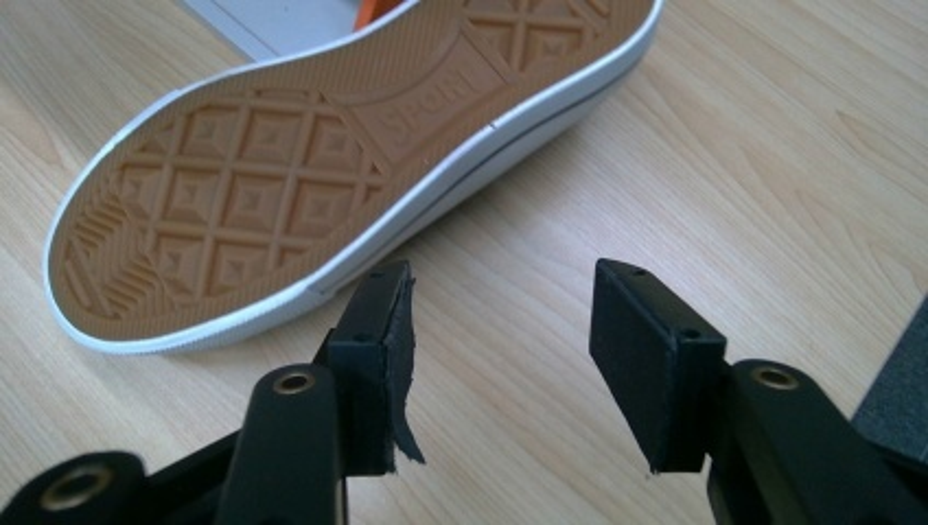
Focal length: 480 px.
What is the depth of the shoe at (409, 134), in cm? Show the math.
Physical size ~ 24.0 cm
Edge pixels: (46, 280), (649, 39)
Size in the image = sqrt((649 - 46)**2 + (280 - 39)**2) = 649 px
Depth = focal length * physical size / size in the image = 480 * 24.0 / 649 = 17.8 cm
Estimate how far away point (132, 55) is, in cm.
23.9
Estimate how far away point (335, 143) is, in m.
0.165
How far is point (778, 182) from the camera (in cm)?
23.6
